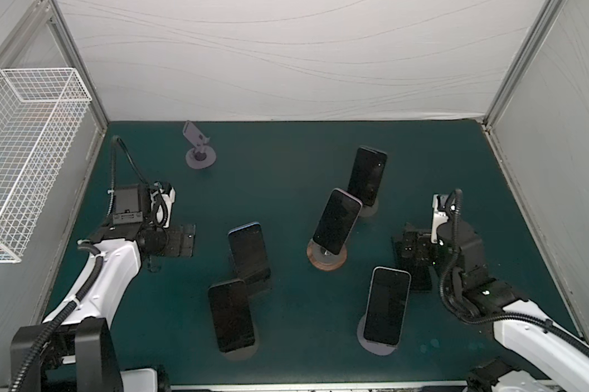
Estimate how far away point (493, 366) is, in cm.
68.8
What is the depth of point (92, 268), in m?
0.547
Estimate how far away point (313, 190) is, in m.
0.864
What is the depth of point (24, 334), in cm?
42.7
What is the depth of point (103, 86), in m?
1.174
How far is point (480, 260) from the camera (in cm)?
64.4
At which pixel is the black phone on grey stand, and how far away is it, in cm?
(409, 254), 81.4 cm
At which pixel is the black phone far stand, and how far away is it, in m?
(365, 180), 0.991 m
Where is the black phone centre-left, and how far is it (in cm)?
(247, 243), 82.3 cm
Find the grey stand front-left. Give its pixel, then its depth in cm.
(246, 352), 78.1 cm
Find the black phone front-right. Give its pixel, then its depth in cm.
(387, 308), 78.3 cm
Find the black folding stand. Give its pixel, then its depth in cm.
(260, 283), 88.4 cm
